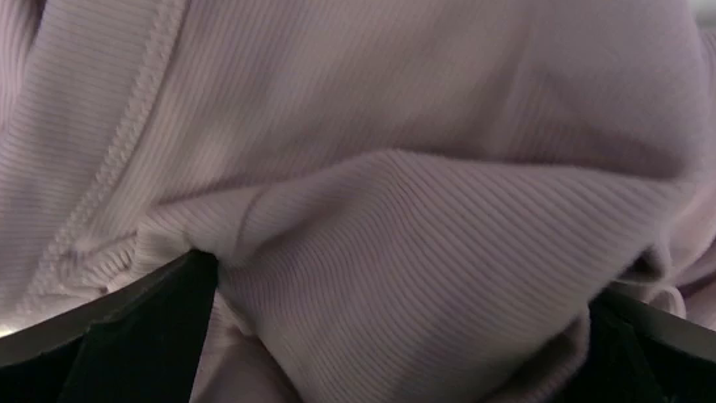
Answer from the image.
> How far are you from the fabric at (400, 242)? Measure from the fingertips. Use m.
0.049 m.
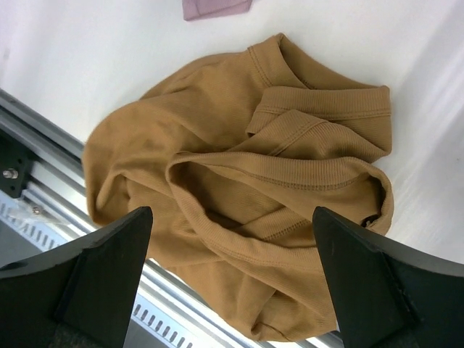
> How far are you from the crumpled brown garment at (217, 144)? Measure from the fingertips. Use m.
0.115 m.
